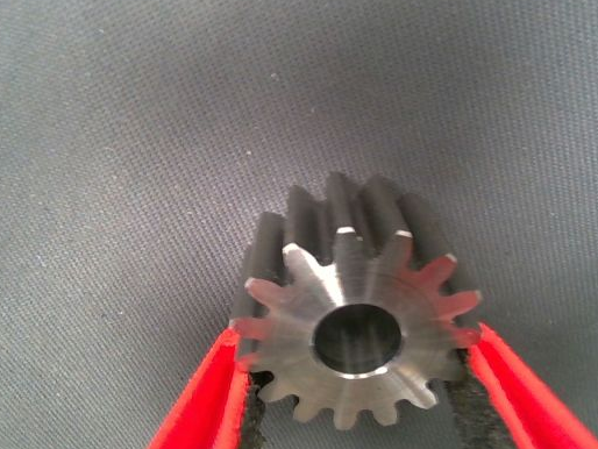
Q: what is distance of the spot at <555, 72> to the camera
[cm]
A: The spot at <555, 72> sits 8.1 cm from the camera.
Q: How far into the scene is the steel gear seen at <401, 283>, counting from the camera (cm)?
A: The depth of the steel gear seen at <401, 283> is 7.1 cm.
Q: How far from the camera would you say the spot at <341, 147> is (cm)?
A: The range from the camera to the spot at <341, 147> is 8.7 cm.
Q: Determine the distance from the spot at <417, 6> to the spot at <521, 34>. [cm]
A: The distance separating the spot at <417, 6> and the spot at <521, 34> is roughly 2.0 cm.
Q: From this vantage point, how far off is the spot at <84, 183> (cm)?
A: The camera depth at the spot at <84, 183> is 8.9 cm.
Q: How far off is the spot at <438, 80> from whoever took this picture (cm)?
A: The estimated depth of the spot at <438, 80> from the camera is 8.2 cm.
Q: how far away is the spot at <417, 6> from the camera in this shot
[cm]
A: Relative to the camera, the spot at <417, 6> sits at a depth of 7.7 cm.
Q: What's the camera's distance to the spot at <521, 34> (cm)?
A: Looking through the camera, the spot at <521, 34> is about 7.8 cm away.
